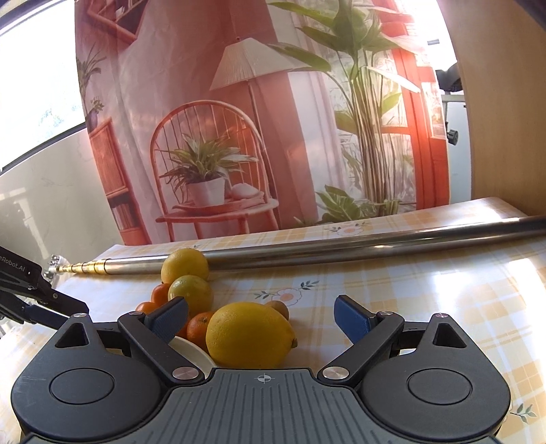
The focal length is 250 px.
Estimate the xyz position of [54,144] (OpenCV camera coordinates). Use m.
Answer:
(-1.079, -0.487, 0.928)

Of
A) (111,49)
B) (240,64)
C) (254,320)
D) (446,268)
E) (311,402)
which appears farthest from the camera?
(111,49)

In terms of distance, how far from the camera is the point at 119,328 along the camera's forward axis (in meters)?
0.07

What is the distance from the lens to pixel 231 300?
0.27 meters

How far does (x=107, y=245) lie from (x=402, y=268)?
136.8cm

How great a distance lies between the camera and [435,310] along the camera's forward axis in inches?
6.86

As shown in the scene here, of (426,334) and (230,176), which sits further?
(230,176)

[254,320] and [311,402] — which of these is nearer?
[311,402]

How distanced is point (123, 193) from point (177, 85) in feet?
1.58

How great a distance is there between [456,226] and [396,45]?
508 mm

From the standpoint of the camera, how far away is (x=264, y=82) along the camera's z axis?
577 millimetres

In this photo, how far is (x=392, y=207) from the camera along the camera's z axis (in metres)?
0.61

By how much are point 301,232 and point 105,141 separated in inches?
34.17

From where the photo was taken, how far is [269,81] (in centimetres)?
57.3

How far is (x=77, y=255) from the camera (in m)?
1.13

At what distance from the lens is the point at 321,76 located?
531 millimetres

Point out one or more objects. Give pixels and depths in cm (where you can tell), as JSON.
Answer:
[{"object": "small kiwi", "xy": [280, 309]}, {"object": "large lemon", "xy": [250, 335], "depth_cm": 15.8}]

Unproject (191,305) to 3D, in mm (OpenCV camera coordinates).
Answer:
(-68, 63, 233)
